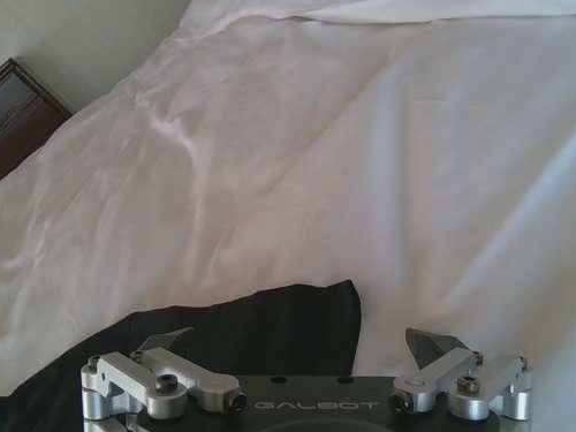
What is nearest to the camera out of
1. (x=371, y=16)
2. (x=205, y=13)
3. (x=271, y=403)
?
(x=271, y=403)

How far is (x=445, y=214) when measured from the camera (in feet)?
0.803

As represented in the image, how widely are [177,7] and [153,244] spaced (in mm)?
2925

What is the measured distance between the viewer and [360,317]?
23.5 centimetres

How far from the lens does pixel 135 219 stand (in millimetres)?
481

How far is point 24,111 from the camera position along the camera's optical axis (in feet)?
7.809

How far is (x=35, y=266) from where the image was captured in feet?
1.857

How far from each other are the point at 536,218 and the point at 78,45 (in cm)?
311.3

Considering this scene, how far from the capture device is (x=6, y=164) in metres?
2.410

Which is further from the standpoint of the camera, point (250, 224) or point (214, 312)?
point (250, 224)

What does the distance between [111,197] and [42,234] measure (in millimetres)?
161

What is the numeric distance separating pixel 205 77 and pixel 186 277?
1.298ft

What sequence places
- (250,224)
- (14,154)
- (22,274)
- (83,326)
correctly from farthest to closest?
(14,154) → (22,274) → (83,326) → (250,224)

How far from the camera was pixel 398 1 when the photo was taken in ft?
1.353

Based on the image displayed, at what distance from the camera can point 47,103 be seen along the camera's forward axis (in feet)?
7.922

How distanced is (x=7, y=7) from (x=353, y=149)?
3014 mm

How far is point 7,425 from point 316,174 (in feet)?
1.030

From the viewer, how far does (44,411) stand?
333mm

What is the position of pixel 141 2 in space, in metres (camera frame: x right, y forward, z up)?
(-0.925, 2.853, 1.343)

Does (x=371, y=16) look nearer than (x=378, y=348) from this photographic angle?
No

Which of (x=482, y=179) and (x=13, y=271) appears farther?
(x=13, y=271)

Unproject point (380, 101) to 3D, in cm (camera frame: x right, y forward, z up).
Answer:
(6.8, 33.4, 8.3)

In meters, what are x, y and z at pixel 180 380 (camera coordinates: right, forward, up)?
(-0.032, 0.130, -0.049)
